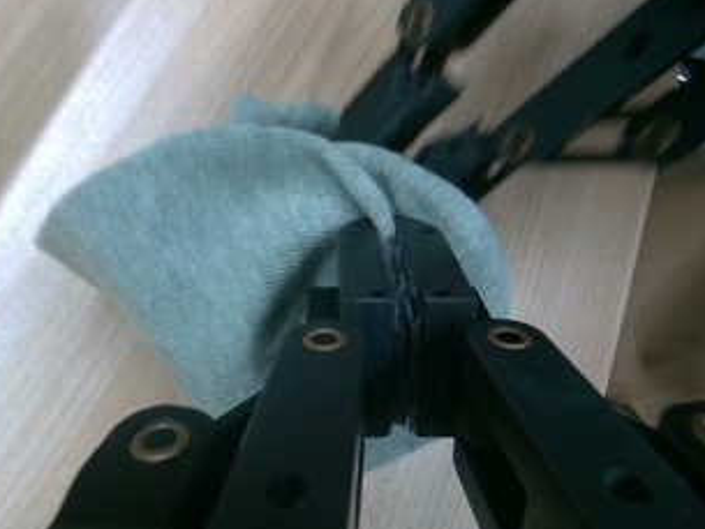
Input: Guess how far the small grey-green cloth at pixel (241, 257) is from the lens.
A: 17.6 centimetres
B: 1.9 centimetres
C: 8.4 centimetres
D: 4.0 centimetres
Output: C
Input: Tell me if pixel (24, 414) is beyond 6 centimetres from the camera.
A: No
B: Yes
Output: B
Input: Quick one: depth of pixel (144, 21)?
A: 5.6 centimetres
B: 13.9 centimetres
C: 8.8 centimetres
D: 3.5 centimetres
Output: B
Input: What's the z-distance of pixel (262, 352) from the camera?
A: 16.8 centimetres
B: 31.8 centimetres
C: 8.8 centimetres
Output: C
